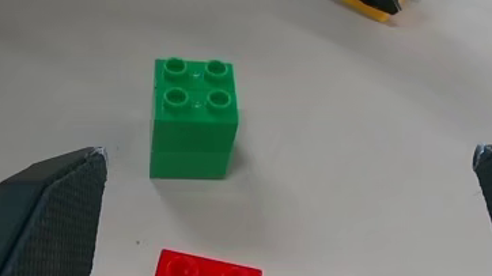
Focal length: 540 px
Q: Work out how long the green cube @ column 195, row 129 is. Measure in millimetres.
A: 46
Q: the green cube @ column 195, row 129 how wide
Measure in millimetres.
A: 30
